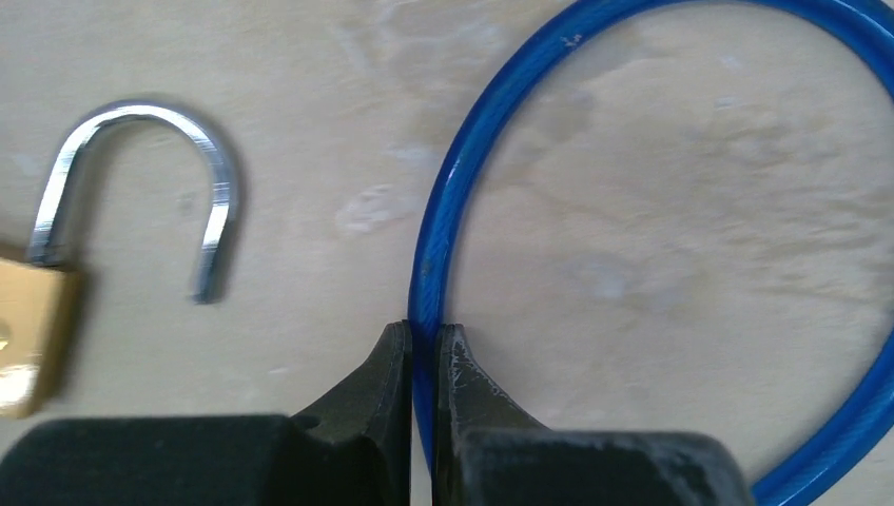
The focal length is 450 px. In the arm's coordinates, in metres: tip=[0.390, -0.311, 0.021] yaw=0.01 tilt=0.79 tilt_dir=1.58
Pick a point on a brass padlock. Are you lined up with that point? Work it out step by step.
Brass padlock: pixel (38, 281)
Spot straight below the gripper: (430, 330)
Error right in the picture: about -0.121 m
Error up in the picture: about 0.016 m
Picture right, in the arm's axes = (cos(yaw), sin(yaw)) = (cos(0.01), sin(0.01)) = (1.000, 0.010)
Picture up, in the arm's axes = (-sin(yaw), cos(yaw)) = (-0.010, 1.000)
Move = error right * picture right + error up * picture up = -0.121 * (1.000, 0.010) + 0.016 * (-0.010, 1.000) = (-0.121, 0.015) m
Goal = tip + move = (0.390, -0.311) + (-0.121, 0.015) = (0.269, -0.296) m
Length of the move = sqrt((-0.121)^2 + 0.015^2) = 0.122 m
Lined up (within 0.02 m)? 0.122 >= 0.02, so no
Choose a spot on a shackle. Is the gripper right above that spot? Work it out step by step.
Shackle: pixel (116, 113)
Spot straight below the gripper: (430, 330)
Error right in the picture: about -0.102 m
Error up in the picture: about 0.070 m
Picture right, in the arm's axes = (cos(yaw), sin(yaw)) = (cos(0.01), sin(0.01)) = (1.000, 0.010)
Picture up, in the arm's axes = (-sin(yaw), cos(yaw)) = (-0.010, 1.000)
Move = error right * picture right + error up * picture up = -0.102 * (1.000, 0.010) + 0.070 * (-0.010, 1.000) = (-0.103, 0.069) m
Goal = tip + move = (0.390, -0.311) + (-0.103, 0.069) = (0.287, -0.242) m
Length of the move = sqrt((-0.103)^2 + 0.069^2) = 0.124 m
Lined up (within 0.02 m)? 0.124 >= 0.02, so no
